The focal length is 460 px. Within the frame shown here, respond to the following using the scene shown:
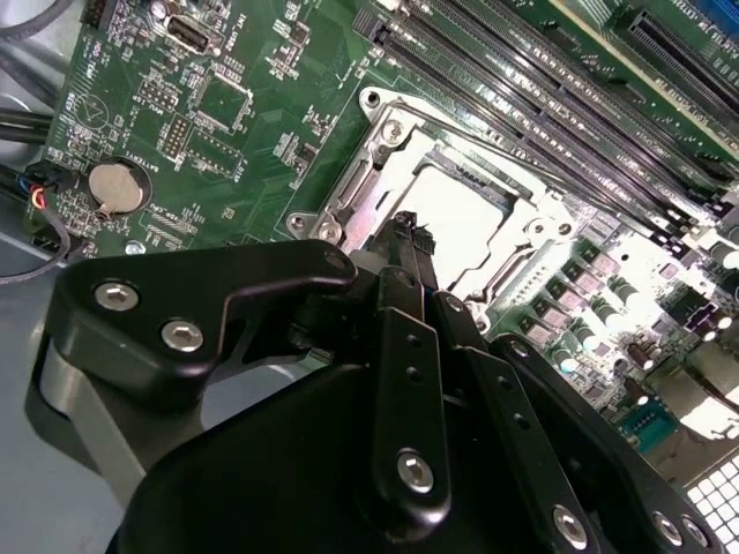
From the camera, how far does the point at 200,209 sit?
0.601 ft

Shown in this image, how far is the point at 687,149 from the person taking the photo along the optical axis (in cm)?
16.6

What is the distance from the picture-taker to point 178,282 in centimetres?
8.1

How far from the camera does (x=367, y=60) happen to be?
0.159 meters

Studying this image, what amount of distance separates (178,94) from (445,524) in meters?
0.162

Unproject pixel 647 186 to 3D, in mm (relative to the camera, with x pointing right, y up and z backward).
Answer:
(109, 34, -176)

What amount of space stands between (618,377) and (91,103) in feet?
0.850

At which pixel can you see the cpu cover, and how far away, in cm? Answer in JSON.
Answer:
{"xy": [398, 144], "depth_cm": 16.7}

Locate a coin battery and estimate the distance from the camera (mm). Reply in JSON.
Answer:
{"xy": [116, 185], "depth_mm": 172}

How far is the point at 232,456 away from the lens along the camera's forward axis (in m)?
0.062

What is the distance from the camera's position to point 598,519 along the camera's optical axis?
8.5 centimetres

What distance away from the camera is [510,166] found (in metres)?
0.176

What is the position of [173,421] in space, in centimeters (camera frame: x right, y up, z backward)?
(-3.0, -2.3, -7.0)

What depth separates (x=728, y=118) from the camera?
0.533ft

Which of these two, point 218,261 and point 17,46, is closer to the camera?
point 218,261

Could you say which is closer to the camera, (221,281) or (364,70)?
(221,281)

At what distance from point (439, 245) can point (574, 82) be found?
2.95 inches

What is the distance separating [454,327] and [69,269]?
0.082 metres

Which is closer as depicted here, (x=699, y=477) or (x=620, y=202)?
(x=620, y=202)
